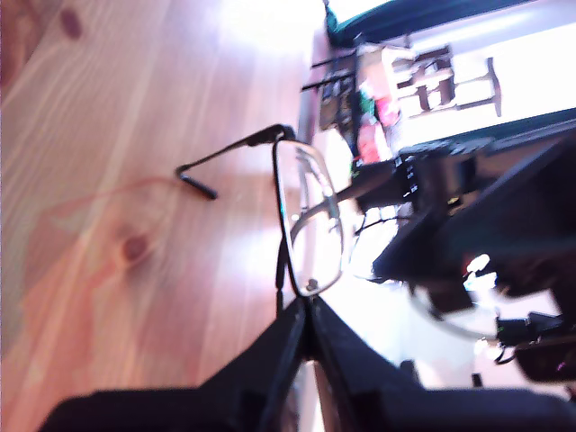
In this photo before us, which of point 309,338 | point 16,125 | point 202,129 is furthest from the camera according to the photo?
point 202,129

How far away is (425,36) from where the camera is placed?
3.55 metres

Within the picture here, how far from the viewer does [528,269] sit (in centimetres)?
22.1

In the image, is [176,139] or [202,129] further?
[202,129]

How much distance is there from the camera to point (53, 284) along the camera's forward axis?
153 mm

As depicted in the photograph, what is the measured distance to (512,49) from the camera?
340.3cm

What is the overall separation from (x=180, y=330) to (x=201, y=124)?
0.13 metres

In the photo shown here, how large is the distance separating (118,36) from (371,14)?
3.75 m

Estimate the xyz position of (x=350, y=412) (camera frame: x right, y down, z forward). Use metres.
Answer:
(0.010, 0.035, 0.075)

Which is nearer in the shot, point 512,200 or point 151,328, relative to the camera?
point 512,200

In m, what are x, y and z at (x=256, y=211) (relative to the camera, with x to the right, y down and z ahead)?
(-0.029, -0.007, 0.307)

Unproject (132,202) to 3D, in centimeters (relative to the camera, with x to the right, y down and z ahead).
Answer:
(-7.7, -0.9, 19.5)

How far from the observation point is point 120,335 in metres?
0.18

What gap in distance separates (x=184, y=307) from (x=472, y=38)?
12.919 ft

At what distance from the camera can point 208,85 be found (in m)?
0.27

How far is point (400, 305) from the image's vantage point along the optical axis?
28.85 inches

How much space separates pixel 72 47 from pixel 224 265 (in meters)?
0.14

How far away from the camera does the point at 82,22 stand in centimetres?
18.3

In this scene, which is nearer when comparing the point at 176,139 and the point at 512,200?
the point at 512,200

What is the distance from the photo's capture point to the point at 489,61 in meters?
3.47

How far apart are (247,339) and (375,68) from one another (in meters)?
2.37

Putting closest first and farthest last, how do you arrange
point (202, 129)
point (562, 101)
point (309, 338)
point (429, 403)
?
1. point (429, 403)
2. point (309, 338)
3. point (202, 129)
4. point (562, 101)

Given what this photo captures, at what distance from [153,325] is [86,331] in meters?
0.04
